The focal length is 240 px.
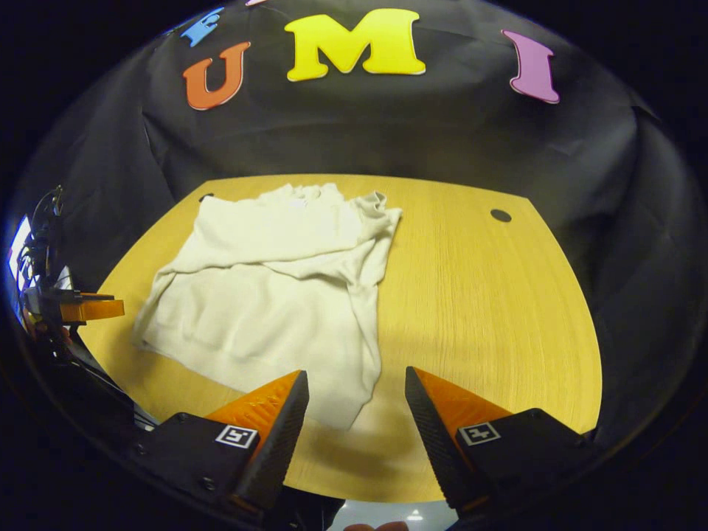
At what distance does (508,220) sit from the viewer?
47.4 centimetres

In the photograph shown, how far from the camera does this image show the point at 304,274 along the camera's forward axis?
1.150 feet

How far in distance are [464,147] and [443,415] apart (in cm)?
67.3

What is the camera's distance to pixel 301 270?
0.36 meters

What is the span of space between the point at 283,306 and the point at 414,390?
23.7 cm

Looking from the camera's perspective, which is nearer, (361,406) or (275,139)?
(361,406)

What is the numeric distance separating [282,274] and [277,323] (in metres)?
0.10

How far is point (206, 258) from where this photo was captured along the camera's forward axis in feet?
1.37

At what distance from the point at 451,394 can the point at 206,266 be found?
1.518 ft

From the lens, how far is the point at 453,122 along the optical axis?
0.47 m

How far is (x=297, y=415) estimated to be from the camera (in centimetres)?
10.2

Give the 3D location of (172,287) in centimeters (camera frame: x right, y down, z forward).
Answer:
(-35.0, 4.6, 35.8)

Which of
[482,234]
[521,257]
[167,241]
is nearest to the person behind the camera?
[521,257]

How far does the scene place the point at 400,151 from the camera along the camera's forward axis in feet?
1.90

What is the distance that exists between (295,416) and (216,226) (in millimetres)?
478

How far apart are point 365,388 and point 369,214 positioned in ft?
1.02

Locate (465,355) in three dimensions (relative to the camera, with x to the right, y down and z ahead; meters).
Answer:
(0.140, 0.127, 0.254)

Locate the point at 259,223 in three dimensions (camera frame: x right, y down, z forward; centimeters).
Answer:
(-20.7, -10.7, 48.7)

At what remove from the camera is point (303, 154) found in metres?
0.65

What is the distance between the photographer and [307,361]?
0.26m

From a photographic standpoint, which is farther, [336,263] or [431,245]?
[431,245]

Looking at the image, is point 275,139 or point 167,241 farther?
point 275,139

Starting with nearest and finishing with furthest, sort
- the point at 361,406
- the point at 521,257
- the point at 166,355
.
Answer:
the point at 361,406 < the point at 166,355 < the point at 521,257
